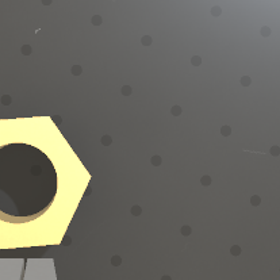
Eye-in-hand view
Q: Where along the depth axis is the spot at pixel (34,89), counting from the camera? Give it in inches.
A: approximately 9.7in
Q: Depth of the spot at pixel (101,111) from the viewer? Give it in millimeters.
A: approximately 250mm
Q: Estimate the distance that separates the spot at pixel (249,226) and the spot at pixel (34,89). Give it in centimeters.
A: approximately 8.4cm
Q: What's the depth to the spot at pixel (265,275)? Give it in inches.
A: approximately 10.0in
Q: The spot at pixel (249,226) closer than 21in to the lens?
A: yes
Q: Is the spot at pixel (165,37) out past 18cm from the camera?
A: yes
